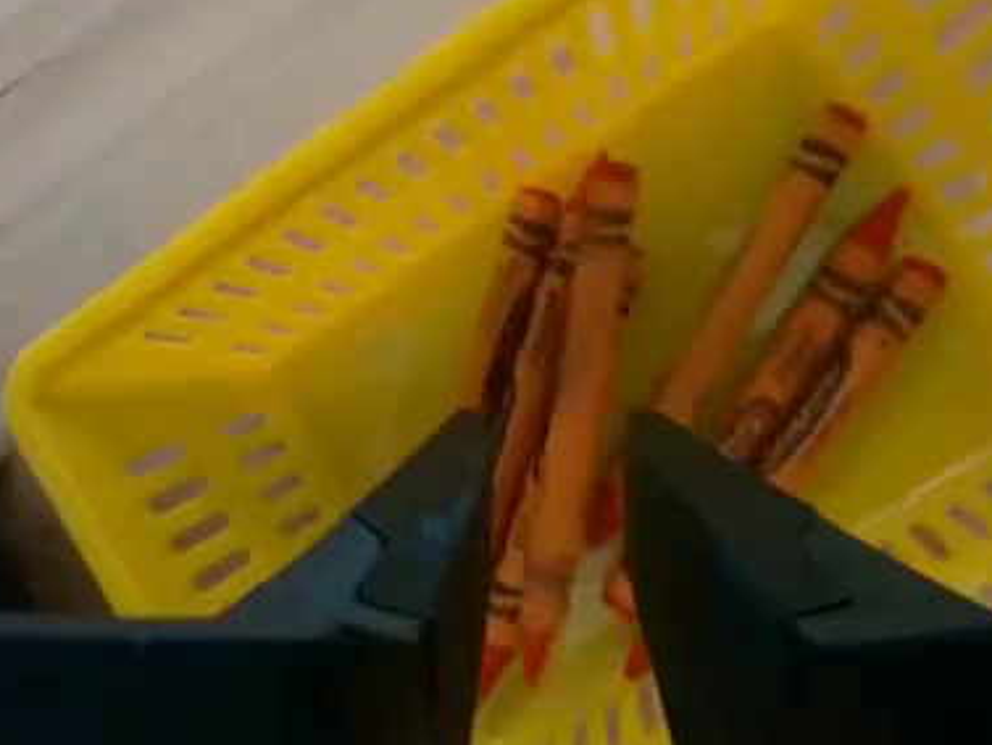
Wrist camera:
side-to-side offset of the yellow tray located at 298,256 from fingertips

4.0 centimetres to the left.

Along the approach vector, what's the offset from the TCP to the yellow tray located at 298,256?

3.5 centimetres.

